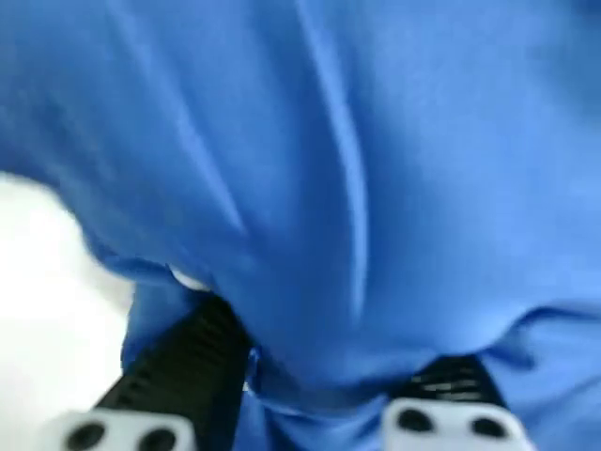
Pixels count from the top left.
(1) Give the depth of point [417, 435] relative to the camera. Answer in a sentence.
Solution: I'd say 7.1 cm.
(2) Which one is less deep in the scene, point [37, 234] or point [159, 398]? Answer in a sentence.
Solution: Point [159, 398] is in front.
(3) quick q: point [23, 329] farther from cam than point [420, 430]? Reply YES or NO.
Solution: YES.
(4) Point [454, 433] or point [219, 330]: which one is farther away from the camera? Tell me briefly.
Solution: Point [219, 330].
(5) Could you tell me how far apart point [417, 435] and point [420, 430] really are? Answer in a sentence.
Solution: That's roughly 0.3 cm.
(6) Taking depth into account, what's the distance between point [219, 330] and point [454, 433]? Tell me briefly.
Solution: Straight line: 5.5 cm.
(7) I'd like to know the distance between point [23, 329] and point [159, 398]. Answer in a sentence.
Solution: I get 9.7 cm.
